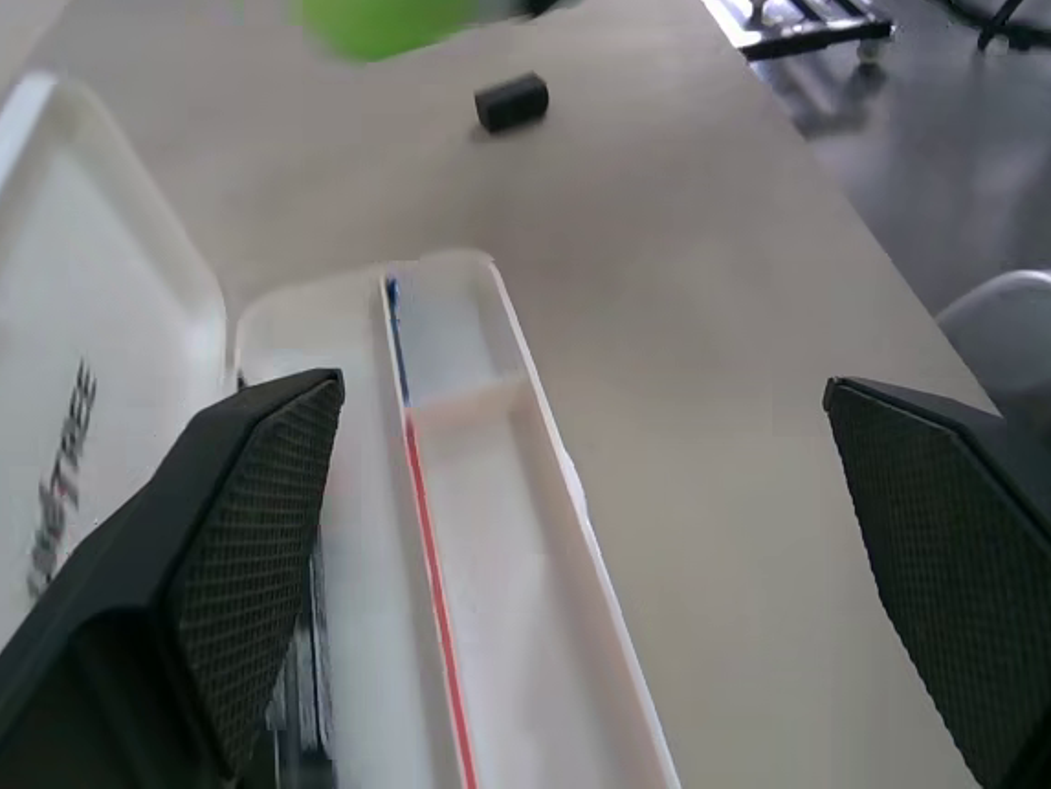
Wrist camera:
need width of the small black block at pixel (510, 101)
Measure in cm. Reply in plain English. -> The span of the small black block at pixel (510, 101) from edge to edge is 2.1 cm.
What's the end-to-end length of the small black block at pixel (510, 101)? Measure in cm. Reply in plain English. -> In real life, the small black block at pixel (510, 101) is about 3.2 cm long.
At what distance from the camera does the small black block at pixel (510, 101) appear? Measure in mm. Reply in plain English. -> From the viewpoint of this photo, the small black block at pixel (510, 101) is 319 mm away.
